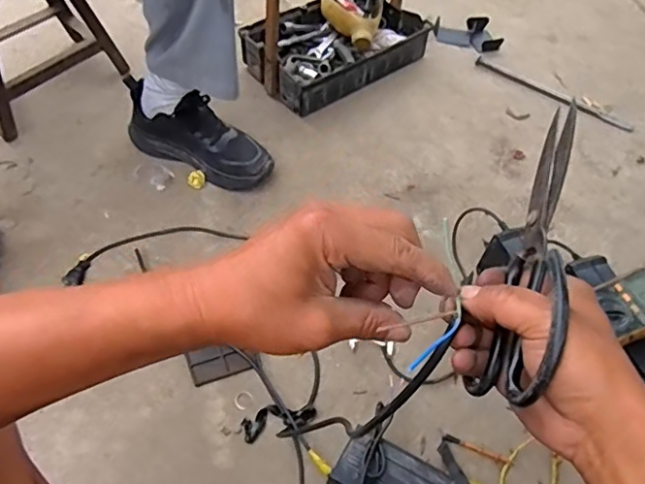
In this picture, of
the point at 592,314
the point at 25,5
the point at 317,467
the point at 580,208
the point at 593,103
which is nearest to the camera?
the point at 592,314

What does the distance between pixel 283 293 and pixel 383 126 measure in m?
0.80

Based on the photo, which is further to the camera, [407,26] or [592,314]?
[407,26]

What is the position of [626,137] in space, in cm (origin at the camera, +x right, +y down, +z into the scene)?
(57.4, -19.7, 104.4)

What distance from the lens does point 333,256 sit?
0.28 m

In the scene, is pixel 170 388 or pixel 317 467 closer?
pixel 317 467

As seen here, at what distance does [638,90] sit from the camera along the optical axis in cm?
110.6

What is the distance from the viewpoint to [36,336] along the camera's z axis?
10.68 inches

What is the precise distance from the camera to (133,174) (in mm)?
948

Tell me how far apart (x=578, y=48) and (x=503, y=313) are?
1.07 metres

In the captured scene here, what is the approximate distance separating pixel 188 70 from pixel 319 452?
0.56 metres

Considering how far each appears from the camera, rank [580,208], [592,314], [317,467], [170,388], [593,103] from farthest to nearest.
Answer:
[593,103]
[580,208]
[170,388]
[317,467]
[592,314]

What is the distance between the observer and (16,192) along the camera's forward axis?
92.1cm

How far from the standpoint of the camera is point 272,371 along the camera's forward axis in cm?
77.7

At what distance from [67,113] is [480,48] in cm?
80.6

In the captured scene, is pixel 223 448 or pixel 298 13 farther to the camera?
pixel 298 13

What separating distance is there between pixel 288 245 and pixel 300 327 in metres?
0.04

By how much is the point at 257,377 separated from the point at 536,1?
105.7cm

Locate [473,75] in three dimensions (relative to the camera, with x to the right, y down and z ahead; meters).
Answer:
(0.307, -0.335, 1.143)

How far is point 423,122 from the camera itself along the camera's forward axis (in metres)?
1.06

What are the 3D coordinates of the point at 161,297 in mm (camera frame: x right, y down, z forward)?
(-81, 29, 290)

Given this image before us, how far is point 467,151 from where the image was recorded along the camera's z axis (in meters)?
1.03

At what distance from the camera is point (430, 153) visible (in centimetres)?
101.8
